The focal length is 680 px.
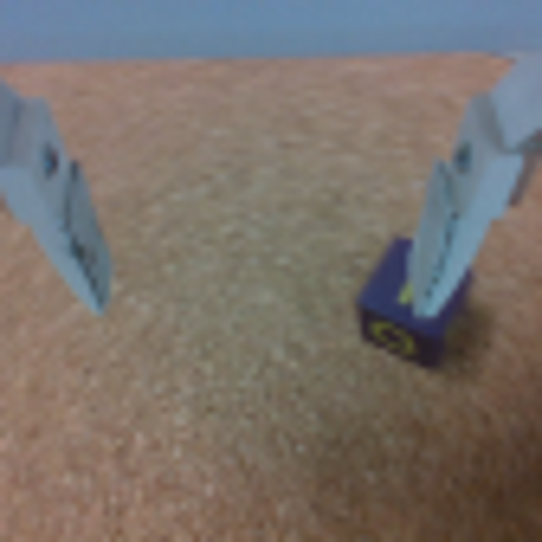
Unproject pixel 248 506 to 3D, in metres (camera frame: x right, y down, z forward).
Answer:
(-0.011, 0.093, 0.269)

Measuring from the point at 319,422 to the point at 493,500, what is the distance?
0.072 meters

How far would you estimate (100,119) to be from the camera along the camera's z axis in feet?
1.220

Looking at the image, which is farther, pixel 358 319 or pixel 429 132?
pixel 429 132

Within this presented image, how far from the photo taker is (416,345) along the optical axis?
0.269 meters

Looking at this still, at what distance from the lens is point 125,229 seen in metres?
0.336

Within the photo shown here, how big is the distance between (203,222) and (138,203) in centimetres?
3.7

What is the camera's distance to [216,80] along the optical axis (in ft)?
1.222

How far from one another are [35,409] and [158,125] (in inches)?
6.25

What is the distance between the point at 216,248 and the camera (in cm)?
32.4

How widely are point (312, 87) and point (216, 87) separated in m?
0.053

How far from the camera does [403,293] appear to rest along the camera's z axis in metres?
0.262

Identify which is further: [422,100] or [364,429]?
[422,100]

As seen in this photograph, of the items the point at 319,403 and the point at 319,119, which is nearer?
the point at 319,403

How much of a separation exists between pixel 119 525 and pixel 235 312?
0.327ft

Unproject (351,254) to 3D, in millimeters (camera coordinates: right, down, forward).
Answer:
(34, -8, 312)

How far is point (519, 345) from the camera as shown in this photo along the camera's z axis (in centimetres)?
28.2

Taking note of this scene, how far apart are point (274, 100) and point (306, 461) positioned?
7.46 inches

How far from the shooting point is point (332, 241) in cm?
31.7

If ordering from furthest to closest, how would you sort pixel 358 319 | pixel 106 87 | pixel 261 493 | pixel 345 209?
pixel 106 87, pixel 345 209, pixel 358 319, pixel 261 493

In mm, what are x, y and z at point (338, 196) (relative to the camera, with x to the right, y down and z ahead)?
(30, -36, 327)

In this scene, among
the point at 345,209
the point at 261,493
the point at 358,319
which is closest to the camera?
the point at 261,493

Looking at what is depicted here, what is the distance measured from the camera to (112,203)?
34.4 centimetres
